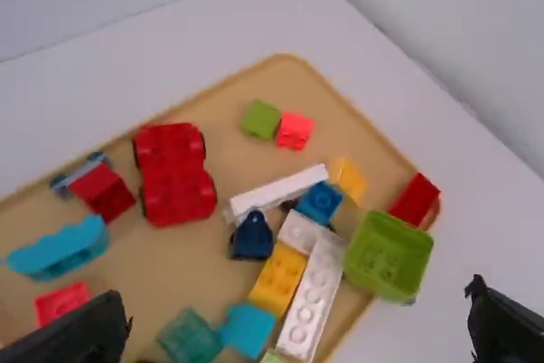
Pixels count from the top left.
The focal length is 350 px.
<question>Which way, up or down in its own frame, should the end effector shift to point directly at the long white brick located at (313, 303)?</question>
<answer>Down</answer>
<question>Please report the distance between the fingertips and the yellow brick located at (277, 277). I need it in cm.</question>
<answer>21 cm</answer>
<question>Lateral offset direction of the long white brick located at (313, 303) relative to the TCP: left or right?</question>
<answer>Right</answer>
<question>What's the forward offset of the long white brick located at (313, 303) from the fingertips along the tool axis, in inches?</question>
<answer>6 in</answer>
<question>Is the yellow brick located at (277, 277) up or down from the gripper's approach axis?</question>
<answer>Down</answer>
